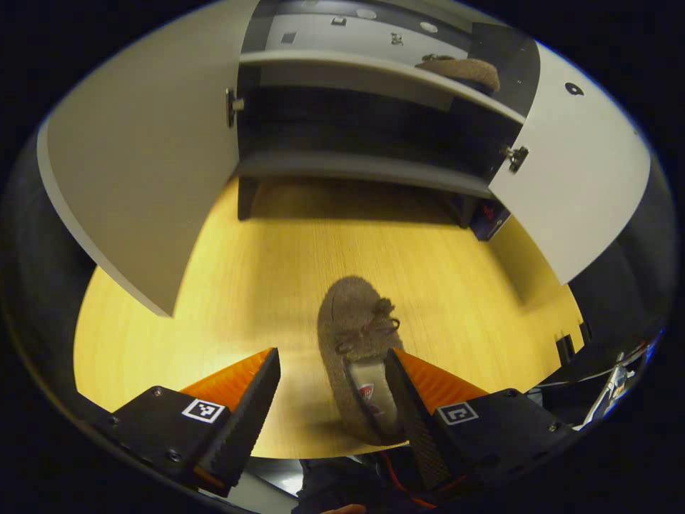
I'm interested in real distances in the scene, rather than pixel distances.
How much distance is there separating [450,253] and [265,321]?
1.103 feet

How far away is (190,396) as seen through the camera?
6.3 centimetres

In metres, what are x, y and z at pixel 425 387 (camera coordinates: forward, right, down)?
(0.090, 0.041, 0.073)

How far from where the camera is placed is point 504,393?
0.07m

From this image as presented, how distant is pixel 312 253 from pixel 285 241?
0.156 ft

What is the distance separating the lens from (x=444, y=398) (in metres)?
0.08

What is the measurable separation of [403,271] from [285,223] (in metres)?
0.20

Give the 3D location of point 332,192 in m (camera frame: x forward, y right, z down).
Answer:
(0.429, -0.020, -0.143)

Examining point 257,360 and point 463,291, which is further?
point 463,291

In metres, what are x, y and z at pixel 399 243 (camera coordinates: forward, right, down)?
(0.372, 0.096, -0.027)

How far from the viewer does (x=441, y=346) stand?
26.6cm

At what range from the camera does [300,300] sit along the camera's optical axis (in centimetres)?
27.3

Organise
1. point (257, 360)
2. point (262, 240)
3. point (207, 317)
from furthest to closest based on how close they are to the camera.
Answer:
point (262, 240) > point (207, 317) > point (257, 360)

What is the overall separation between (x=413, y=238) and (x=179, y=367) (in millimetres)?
417

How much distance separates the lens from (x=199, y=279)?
0.26 meters

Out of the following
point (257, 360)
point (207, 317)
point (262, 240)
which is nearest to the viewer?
point (257, 360)

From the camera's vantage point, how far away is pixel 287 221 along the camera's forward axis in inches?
14.00

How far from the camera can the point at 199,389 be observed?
0.07 metres

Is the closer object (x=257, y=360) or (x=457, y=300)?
(x=257, y=360)

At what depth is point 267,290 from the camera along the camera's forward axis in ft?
0.90

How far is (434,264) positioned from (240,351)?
32.1 centimetres

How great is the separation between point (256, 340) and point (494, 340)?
35.4cm

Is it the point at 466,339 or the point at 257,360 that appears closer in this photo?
the point at 257,360
